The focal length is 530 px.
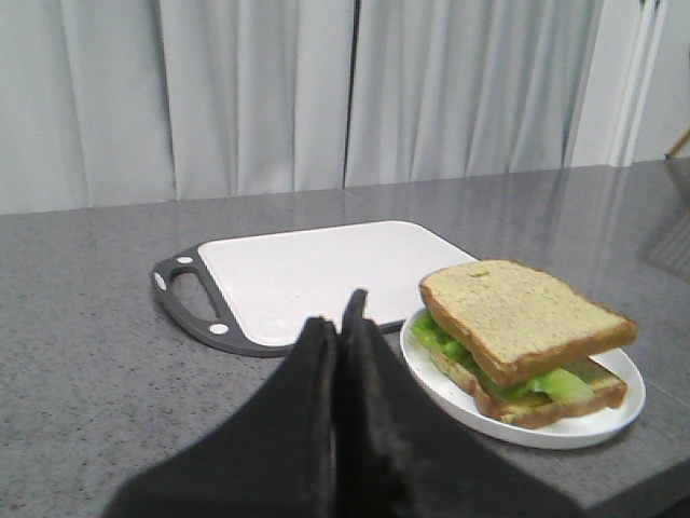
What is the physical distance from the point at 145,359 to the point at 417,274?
0.29m

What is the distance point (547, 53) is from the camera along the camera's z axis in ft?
3.30

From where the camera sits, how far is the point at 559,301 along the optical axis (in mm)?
404

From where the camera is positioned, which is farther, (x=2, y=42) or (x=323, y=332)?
(x=2, y=42)

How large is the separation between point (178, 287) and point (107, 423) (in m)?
0.19

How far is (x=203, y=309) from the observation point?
49.4 centimetres

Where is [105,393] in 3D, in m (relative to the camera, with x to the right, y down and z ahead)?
(-0.171, 0.112, 0.378)

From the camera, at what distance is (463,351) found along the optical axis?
0.40 m

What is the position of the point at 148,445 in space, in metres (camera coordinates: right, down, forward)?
(-0.124, 0.132, 0.335)

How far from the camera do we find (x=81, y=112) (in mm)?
682

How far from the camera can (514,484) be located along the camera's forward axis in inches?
2.39

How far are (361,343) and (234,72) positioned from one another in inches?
28.31

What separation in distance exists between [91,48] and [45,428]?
492mm

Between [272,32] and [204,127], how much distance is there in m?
0.17

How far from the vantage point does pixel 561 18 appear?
98.7 cm

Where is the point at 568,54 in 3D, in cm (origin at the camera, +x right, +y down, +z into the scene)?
(43.1, -34.9, 103.1)

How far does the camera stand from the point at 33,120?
2.176ft

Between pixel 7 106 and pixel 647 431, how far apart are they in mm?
740

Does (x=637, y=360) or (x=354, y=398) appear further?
(x=637, y=360)

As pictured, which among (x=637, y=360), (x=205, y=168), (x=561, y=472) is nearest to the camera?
(x=561, y=472)

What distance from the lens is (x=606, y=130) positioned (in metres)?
1.17

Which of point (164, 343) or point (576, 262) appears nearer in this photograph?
point (164, 343)

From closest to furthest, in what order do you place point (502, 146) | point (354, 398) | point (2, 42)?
point (354, 398)
point (2, 42)
point (502, 146)
